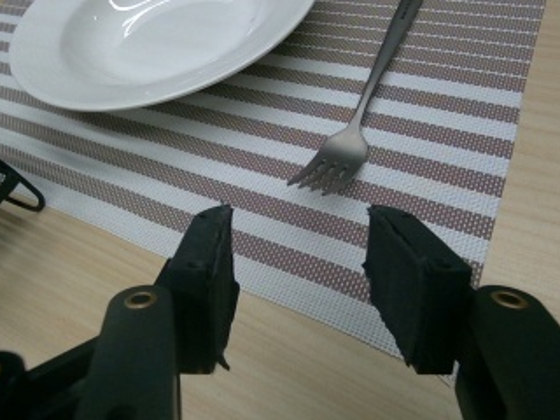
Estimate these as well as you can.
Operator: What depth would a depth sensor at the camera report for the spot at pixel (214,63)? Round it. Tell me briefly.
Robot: Roughly 8 in from the viewpoint.
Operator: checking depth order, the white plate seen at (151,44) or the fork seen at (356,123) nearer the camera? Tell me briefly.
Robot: The fork, I think.
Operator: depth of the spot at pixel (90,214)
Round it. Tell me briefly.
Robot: It's roughly 8 in from the lens.
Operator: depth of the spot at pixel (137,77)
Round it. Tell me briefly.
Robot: I'd say 10 in.
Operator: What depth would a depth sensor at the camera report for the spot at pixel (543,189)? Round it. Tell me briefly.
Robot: Estimated at 7 in.
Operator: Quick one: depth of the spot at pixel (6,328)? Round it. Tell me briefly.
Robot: I'd estimate 7 in.
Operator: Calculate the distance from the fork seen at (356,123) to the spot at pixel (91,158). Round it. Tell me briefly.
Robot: About 6 in apart.
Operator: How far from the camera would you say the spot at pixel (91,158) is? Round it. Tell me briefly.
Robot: It's about 9 in away.
